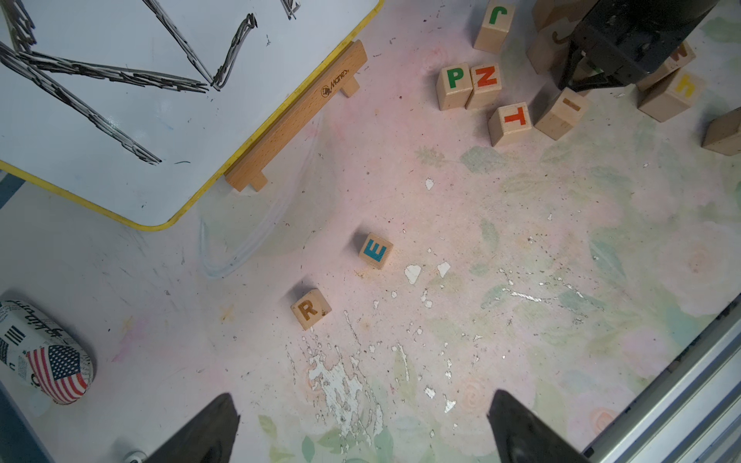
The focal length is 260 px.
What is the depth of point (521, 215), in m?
0.291
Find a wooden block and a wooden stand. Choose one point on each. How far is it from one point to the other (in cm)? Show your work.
Wooden block: at (312, 307), depth ≈ 27.9 cm
Wooden stand: at (335, 79), depth ≈ 26.5 cm
Gap in the image plane ≈ 22.3 cm
Depth gap = 27.9 - 26.5 = 1.4 cm
Distance = √(gap in the image plane² + depth gap²) = √(22.3² + 1.4²) = 22.3 cm
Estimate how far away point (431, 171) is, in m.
0.304
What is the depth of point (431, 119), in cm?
30.7
